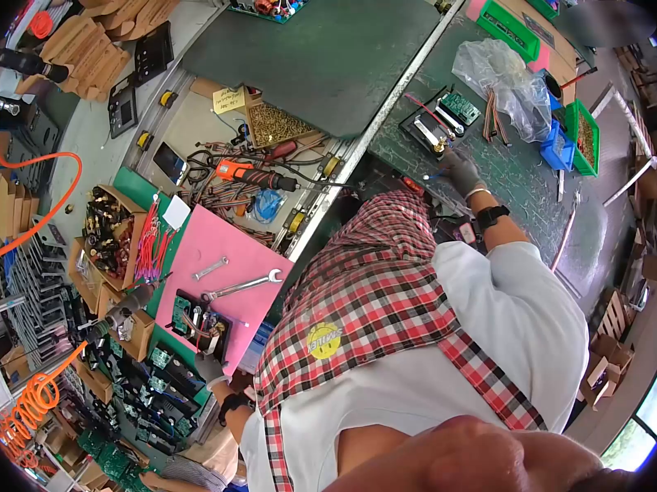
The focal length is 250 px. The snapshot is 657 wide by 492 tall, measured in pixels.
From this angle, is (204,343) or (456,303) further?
(204,343)

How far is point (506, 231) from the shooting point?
0.350 metres

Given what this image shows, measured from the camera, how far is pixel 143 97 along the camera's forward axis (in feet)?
1.719

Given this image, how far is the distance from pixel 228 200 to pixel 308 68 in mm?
406

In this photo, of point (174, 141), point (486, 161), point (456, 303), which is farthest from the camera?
point (174, 141)

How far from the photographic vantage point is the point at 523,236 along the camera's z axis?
1.131 ft

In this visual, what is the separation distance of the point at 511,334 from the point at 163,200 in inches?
28.90

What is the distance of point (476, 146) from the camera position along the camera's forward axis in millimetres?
524

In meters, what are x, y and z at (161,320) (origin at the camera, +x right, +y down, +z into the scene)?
(-0.479, 0.218, 0.584)

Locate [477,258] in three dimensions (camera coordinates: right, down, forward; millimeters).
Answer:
(175, 15, 260)

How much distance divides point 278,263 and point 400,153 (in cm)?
37.7

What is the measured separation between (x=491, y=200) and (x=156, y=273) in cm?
81.2

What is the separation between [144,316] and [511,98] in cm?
124.7

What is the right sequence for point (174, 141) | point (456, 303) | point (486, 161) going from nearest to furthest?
point (456, 303), point (486, 161), point (174, 141)

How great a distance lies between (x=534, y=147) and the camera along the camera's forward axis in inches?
20.63

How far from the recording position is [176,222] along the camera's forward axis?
55.7 centimetres

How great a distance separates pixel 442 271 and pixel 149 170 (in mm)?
824

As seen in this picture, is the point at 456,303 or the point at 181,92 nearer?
the point at 456,303

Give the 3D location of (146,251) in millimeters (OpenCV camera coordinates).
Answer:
(-502, 18, 564)

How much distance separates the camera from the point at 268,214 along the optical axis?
629 millimetres

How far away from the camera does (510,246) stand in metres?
0.295

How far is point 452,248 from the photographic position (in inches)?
10.02

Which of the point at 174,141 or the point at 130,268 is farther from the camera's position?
the point at 174,141
